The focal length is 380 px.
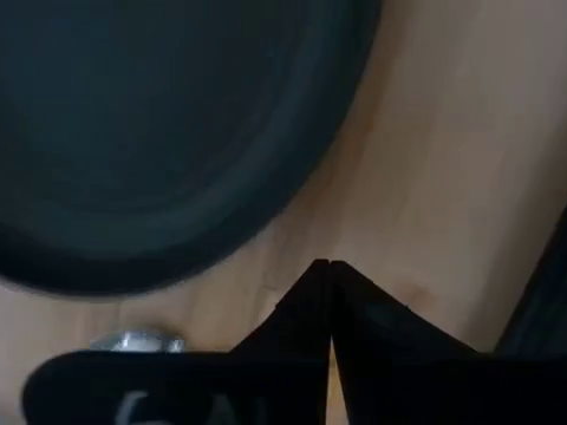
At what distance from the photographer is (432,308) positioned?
0.146 meters

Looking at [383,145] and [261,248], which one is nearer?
[383,145]

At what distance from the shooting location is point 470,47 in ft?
0.414

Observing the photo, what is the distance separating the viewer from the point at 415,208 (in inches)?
5.54

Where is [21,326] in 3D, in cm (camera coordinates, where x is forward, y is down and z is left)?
(21.2, 6.2, 14.2)

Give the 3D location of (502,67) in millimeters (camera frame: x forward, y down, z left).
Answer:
(124, -48, -73)

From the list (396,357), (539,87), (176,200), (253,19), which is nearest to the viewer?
(396,357)

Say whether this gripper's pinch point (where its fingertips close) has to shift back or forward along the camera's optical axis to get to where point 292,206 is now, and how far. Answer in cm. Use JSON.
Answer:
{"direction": "forward", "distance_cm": 4.5}

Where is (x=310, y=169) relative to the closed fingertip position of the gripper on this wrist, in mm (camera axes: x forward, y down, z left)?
(38, -37, 5)

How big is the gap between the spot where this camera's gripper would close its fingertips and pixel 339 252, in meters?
0.044

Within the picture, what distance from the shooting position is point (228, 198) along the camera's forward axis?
0.524 feet

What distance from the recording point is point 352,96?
0.138m

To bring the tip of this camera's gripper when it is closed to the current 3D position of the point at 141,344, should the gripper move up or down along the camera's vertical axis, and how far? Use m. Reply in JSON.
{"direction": "down", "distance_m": 0.044}

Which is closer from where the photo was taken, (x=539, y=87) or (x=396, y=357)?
(x=396, y=357)

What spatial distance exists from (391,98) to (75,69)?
0.440 ft

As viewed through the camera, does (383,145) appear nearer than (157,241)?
Yes

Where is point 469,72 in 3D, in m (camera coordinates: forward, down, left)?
(0.128, -0.048, -0.064)

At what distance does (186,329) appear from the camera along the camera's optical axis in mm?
181

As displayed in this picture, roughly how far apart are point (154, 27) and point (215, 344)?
0.138 metres

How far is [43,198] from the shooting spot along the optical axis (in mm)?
181

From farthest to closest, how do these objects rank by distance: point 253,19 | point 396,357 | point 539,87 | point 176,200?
point 176,200, point 253,19, point 539,87, point 396,357

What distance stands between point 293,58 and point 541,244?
11.2 centimetres

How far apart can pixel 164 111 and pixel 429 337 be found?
0.137 meters

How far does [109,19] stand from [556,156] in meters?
0.178

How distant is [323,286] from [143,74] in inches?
4.86

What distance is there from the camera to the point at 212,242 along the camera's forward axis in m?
0.161

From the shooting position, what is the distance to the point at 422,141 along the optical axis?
13.6 cm
